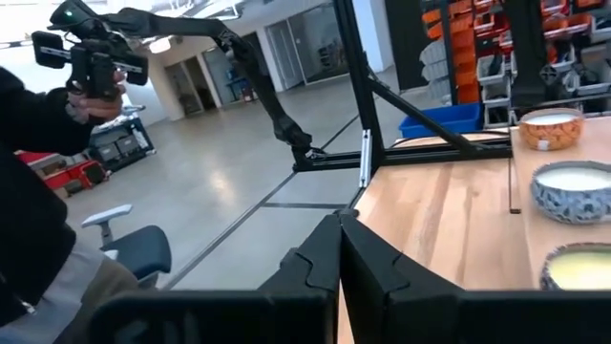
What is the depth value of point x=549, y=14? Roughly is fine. Roughly 183 centimetres
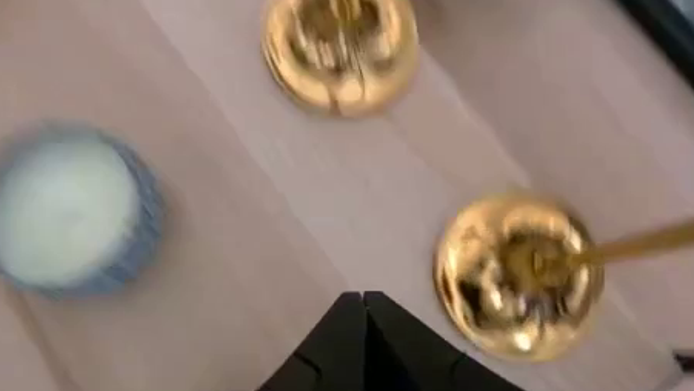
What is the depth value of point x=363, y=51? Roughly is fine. Roughly 20 centimetres
